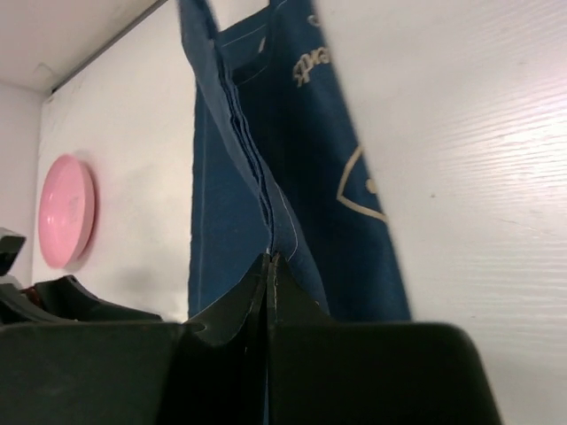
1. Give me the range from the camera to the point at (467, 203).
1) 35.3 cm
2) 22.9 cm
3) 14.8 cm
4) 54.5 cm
2)
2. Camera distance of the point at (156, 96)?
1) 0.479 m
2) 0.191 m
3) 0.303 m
1)
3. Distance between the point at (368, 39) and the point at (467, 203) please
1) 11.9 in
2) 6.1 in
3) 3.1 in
2)
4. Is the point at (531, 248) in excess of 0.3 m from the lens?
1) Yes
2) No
2)
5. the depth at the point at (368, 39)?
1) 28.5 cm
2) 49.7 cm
1)
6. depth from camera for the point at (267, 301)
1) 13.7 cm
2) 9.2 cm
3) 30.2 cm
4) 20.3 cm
2)
